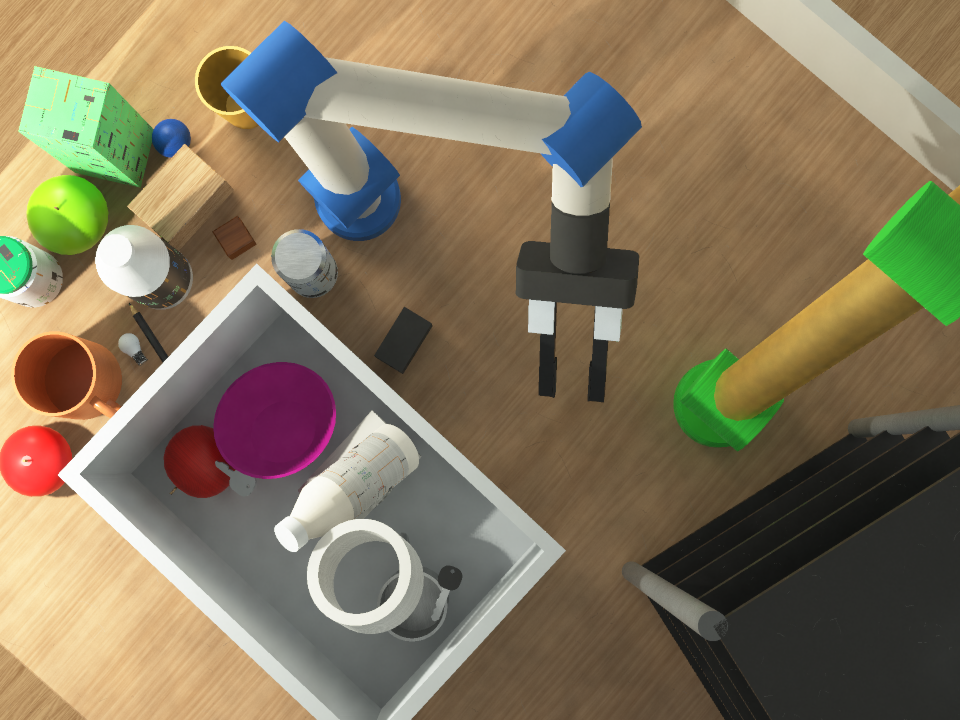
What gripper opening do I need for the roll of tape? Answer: Just about 11 centimeters.
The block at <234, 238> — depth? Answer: It's 166 centimeters away.
